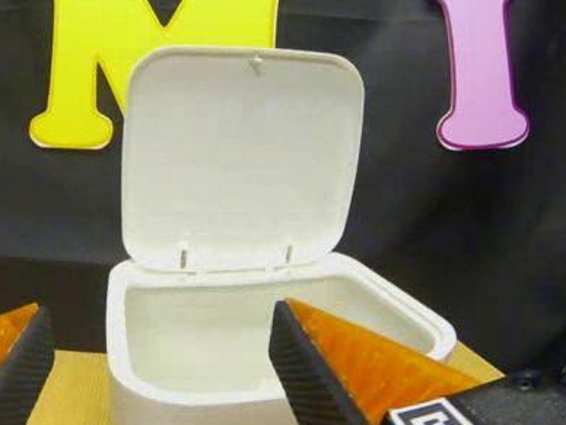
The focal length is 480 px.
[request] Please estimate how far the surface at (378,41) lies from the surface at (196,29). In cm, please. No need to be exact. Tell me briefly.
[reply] That's roughly 24 centimetres.
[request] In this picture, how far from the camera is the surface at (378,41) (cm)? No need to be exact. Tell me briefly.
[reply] The depth is 57 centimetres.
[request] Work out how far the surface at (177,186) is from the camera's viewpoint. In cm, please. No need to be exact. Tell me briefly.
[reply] I'd say 32 centimetres.
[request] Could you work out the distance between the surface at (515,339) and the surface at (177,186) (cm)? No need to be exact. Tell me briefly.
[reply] 75 centimetres
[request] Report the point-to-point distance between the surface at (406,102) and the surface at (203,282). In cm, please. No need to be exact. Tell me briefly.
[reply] About 40 centimetres apart.
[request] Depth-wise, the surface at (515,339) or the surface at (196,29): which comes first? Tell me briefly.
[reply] The surface at (196,29), it seems.
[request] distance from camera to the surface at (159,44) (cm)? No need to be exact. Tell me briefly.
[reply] I'd estimate 52 centimetres.
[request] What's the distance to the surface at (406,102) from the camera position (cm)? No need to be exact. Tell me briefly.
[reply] Close to 59 centimetres.
